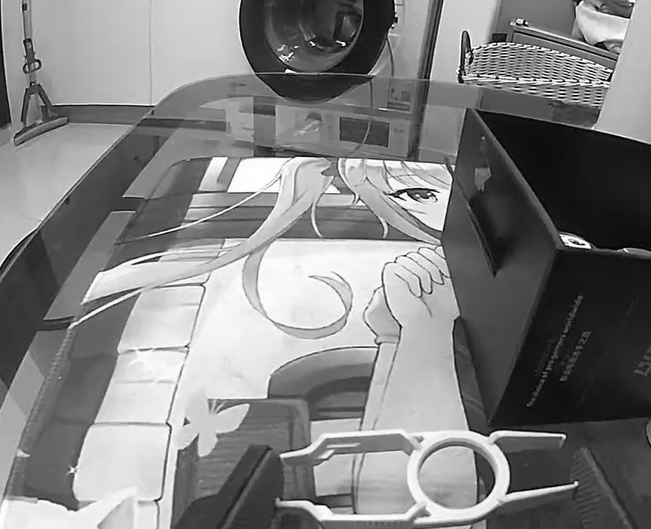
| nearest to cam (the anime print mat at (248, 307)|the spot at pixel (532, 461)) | the spot at pixel (532, 461) |
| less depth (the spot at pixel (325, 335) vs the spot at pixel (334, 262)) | the spot at pixel (325, 335) |
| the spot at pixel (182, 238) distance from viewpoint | 0.242 meters |
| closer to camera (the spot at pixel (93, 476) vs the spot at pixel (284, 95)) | the spot at pixel (93, 476) |
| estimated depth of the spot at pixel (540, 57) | 1.133 meters |
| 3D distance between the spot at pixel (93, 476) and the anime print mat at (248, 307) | 0.095 meters |
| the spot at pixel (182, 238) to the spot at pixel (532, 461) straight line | 0.196 meters |
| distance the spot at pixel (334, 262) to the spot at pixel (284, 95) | 0.374 meters |
